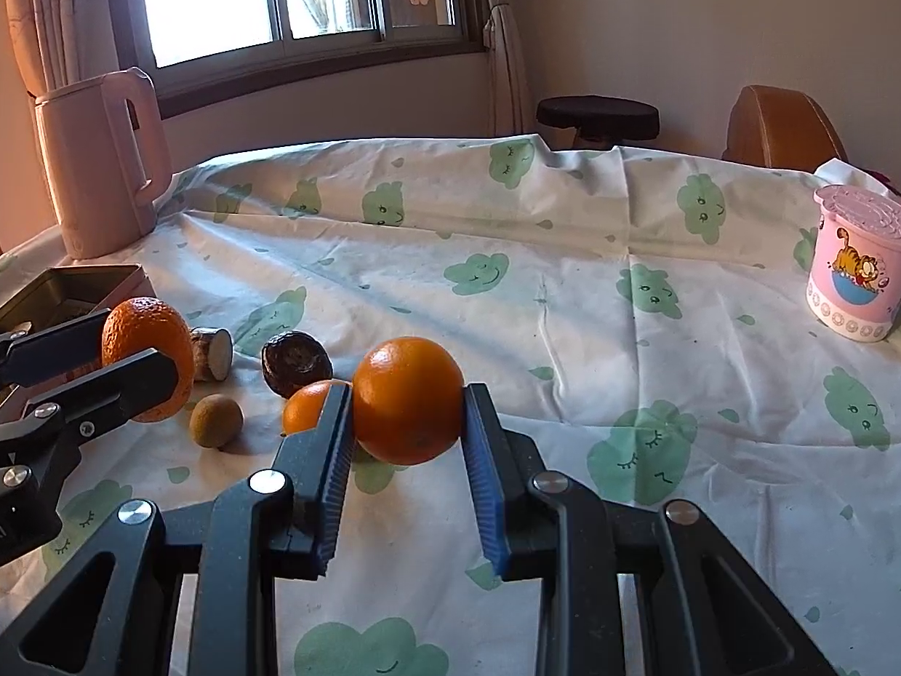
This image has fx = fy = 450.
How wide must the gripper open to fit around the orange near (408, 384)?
1.1 inches
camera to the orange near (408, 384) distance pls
4.3 inches
